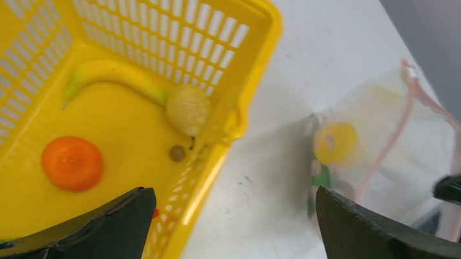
**Question:** How much further along its pointing direction must the tool tip go to reach the level of the pale netted fruit? (in meters)
**Answer:** 0.242

**Question:** What's the forward offset of the banana from the fingertips along the tool axis? (in meters)
**Answer:** 0.306

**Question:** Could you tell me how far to the left or right the pale netted fruit is from the fingers? (in meters) Count right as positive.
**Answer:** -0.068

**Question:** How far should you strafe to line up with the banana? (in meters) Count right as positive.
**Answer:** -0.189

